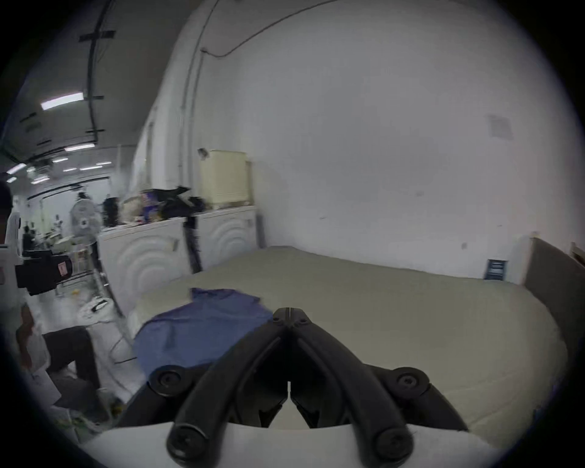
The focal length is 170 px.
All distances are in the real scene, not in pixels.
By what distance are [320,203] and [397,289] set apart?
774 mm

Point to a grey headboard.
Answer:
[554, 285]

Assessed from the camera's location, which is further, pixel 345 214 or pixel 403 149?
pixel 345 214

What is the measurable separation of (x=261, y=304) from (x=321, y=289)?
0.943 feet

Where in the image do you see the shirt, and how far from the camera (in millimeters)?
[201, 320], 532 millimeters

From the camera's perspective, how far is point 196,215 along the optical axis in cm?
103.1

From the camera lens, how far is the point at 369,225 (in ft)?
3.438

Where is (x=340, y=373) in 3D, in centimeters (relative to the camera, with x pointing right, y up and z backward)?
(1.8, -5.3, -5.0)

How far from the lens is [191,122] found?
60.30 inches

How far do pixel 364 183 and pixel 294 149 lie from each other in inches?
23.96

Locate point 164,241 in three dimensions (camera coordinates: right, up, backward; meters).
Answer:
(-0.757, -0.040, -0.846)

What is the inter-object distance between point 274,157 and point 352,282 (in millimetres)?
1149

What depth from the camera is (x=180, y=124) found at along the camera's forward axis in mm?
1437

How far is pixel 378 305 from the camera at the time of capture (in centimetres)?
61.1

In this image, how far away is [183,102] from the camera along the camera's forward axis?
136.0cm

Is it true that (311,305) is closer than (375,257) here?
Yes

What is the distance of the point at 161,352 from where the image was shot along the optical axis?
0.340 metres

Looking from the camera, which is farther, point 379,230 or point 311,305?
point 379,230

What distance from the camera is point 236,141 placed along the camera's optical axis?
63.98 inches
